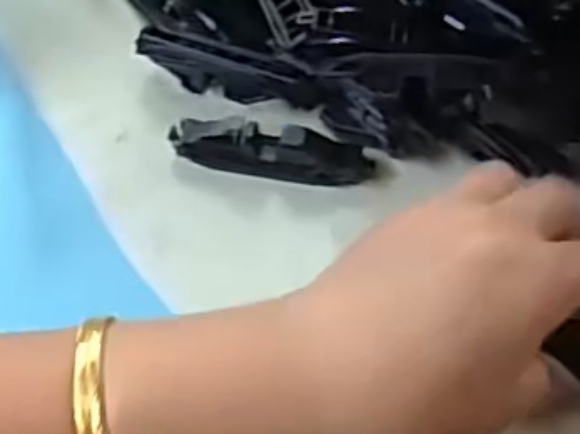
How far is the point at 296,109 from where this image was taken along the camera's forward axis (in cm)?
39.6

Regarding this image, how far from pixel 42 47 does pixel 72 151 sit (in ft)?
0.194

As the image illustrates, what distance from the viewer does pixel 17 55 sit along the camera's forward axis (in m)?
0.404

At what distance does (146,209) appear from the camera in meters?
0.366

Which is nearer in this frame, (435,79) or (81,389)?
(81,389)

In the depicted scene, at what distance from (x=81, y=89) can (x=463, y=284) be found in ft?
0.673

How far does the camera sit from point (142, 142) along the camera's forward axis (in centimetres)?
38.2

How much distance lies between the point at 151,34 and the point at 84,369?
0.179 m

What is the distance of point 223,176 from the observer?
14.87 inches

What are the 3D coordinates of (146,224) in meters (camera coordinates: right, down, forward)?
(-0.056, 0.003, 0.363)

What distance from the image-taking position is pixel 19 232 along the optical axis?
35.8 centimetres

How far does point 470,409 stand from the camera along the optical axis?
0.265 m

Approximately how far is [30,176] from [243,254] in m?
0.092

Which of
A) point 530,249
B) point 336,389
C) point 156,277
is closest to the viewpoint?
point 336,389

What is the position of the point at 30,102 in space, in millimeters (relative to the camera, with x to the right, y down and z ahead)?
(-110, -49, 391)

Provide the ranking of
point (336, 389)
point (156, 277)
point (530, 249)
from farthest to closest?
point (156, 277) > point (530, 249) > point (336, 389)

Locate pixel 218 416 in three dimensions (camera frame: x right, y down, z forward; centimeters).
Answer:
(-1.9, 5.2, 24.8)

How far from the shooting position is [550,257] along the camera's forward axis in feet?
0.893

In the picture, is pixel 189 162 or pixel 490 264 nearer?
pixel 490 264

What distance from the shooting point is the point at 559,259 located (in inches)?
10.82

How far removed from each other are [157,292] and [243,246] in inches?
1.49

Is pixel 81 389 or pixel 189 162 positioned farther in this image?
pixel 189 162

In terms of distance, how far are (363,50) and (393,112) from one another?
28 mm
